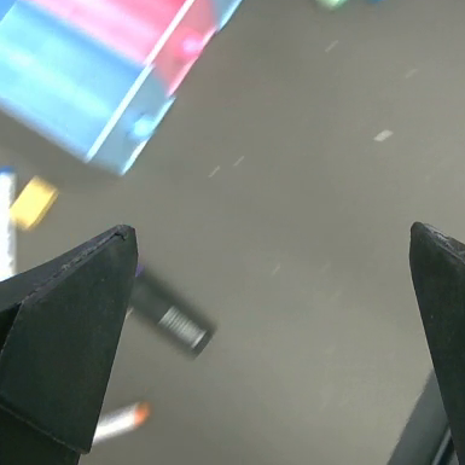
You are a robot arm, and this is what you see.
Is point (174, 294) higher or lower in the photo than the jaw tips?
lower
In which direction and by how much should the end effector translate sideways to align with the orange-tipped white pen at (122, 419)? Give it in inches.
left: 4.2in
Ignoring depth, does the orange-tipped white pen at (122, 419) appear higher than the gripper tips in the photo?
no
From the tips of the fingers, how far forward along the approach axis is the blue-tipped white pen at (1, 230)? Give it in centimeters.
12.1cm
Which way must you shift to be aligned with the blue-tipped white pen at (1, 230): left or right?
left
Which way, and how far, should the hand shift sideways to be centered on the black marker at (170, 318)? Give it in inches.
left: 2.9in
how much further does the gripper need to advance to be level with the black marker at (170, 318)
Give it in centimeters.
6.4cm
